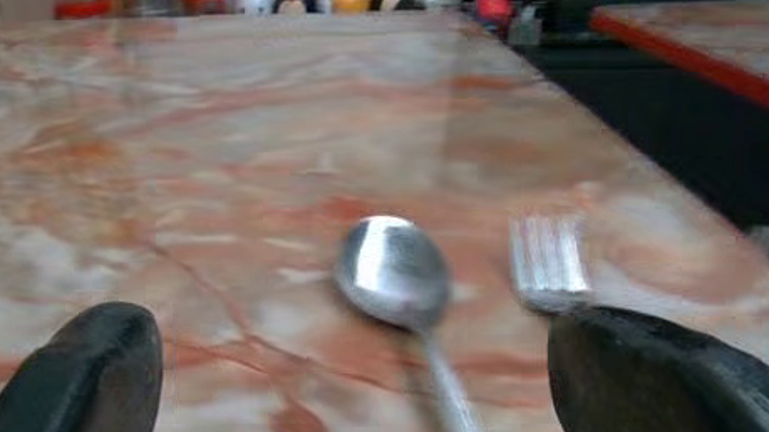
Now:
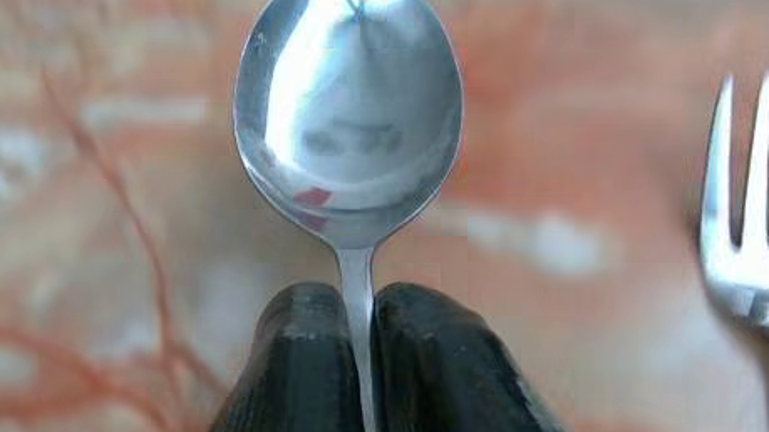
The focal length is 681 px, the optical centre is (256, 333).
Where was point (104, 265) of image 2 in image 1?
[194, 305]
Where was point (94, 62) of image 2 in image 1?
[152, 217]
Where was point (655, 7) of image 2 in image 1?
[479, 197]
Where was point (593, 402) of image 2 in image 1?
[476, 344]
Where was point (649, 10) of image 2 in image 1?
[476, 198]
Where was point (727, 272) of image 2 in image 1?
[531, 297]
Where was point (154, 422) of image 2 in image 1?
[247, 366]
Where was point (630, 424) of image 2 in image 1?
[495, 351]
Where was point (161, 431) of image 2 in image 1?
[253, 369]
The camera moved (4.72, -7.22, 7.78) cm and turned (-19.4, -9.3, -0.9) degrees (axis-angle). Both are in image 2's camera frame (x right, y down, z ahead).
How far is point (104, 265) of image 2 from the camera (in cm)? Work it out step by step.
In image 1: (194, 305)
Lens distortion: small
With the camera's turn undone = (194, 305) rotated by (19.4, 9.3, 0.9) degrees = (308, 61)
Parallax in x = 308 − 104 = 204 px
Pixels from centre = 308 − 256 = 52 px
Depth = (focal length × move right − pixels from centre × move ahead) ÷ parallax = (681 × 4.72 − 52 × 7.78) ÷ 204 = (3214.32 − 404.56) ÷ 204 = 2809.76 ÷ 204 = 13.8 cm
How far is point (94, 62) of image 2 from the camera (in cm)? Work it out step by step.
In image 1: (152, 217)
Lens distortion: small
With the camera's turn undone = (152, 217) rotated by (19.4, 9.3, 0.9) degrees = (262, -44)
Parallax in x = 262 − 94 = 168 px
Pixels from centre = 262 − 256 = 6 px
Depth = (focal length × move right − pixels from centre × move ahead) ÷ parallax = (681 × 4.72 − 6 × 7.78) ÷ 168 = (3214.32 − 46.68) ÷ 168 = 3167.64 ÷ 168 = 18.9 cm
